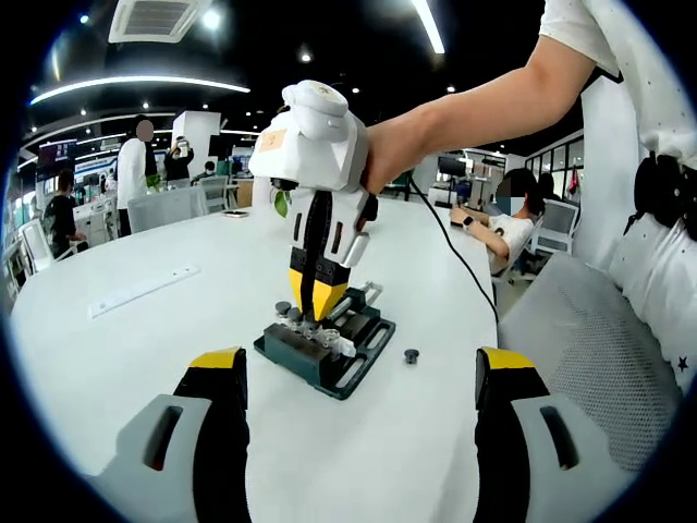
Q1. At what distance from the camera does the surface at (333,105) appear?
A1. Roughly 4.7 inches from the viewpoint.

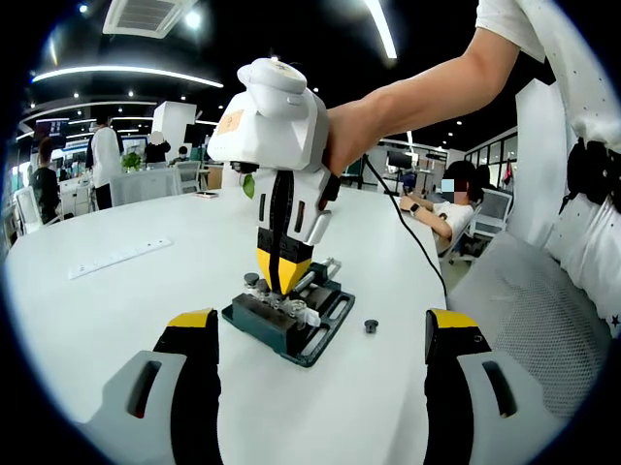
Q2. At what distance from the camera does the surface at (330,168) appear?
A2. Roughly 6.4 inches from the viewpoint.

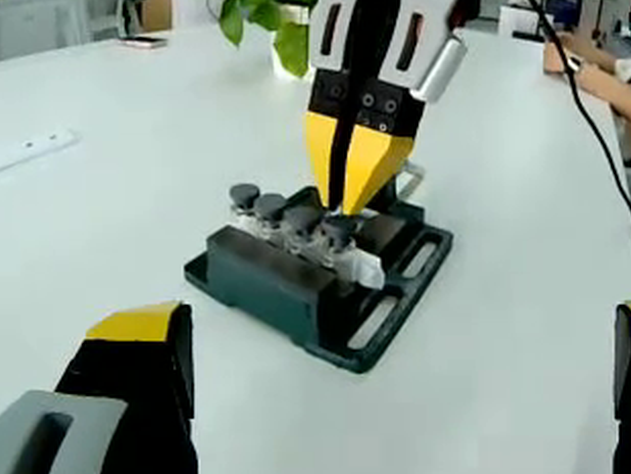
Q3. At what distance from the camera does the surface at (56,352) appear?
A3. Roughly 8.8 inches from the viewpoint.

